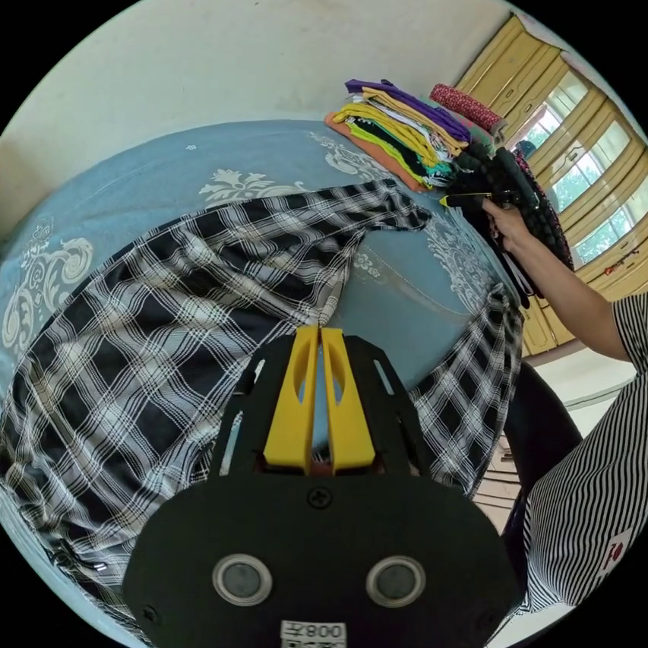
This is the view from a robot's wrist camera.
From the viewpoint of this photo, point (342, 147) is 24 inches away.
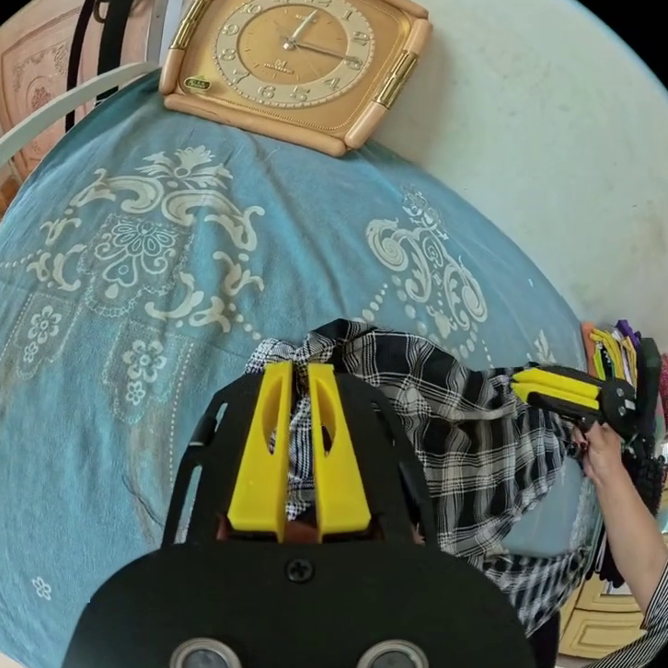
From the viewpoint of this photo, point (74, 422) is 6 inches away.
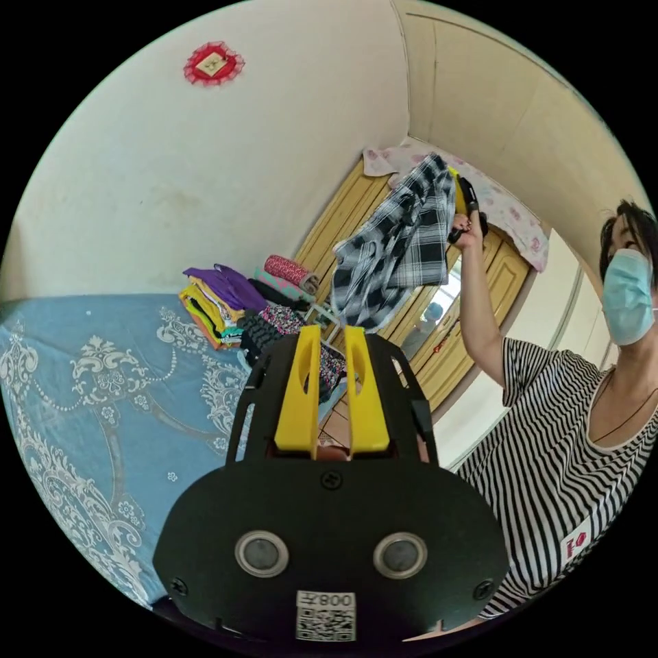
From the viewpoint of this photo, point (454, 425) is 81 inches away.
